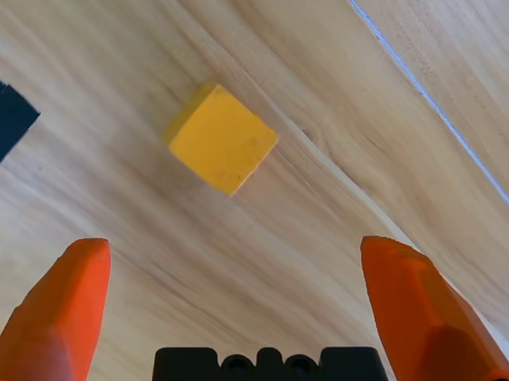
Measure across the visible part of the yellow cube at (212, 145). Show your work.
Actual size ≈ 3.9 cm
Edges: (192, 170), (246, 106)
Apparent size = √((246 - 192)² + (170 - 106)²) = 84 px
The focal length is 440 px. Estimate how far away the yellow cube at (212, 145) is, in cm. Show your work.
Distance = focal length · actual size / apparent size = 440 · 3.9 / 84 = 20.4 cm
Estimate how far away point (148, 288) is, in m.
0.263
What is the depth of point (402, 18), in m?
0.243
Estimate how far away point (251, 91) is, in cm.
23.9
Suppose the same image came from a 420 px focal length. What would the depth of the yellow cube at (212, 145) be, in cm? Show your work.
Distance = focal length · actual size / apparent size = 420 · 3.9 / 84 = 19.5 cm
